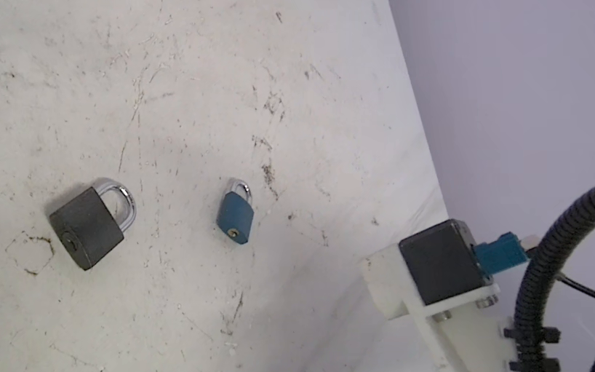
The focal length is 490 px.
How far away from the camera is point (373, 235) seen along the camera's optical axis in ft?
1.660

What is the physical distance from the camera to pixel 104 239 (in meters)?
0.234

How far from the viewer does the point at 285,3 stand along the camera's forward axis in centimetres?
51.7

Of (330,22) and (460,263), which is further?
(330,22)

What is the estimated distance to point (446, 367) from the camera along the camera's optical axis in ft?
0.777

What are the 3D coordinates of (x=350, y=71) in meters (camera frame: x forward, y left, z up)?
(0.587, -0.047, 0.110)

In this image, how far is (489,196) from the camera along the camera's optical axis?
73.1 centimetres

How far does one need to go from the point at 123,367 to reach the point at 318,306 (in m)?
0.192

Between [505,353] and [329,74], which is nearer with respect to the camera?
[505,353]

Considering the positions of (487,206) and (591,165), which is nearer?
(591,165)

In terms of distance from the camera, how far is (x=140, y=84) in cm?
31.1

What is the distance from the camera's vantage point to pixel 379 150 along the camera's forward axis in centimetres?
58.1

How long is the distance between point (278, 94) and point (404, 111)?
0.873 ft

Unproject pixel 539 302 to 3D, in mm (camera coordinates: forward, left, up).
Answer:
(237, -93, -46)

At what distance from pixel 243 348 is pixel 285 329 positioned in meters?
0.050

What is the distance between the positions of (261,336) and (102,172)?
147mm

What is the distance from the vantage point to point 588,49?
69.9 centimetres
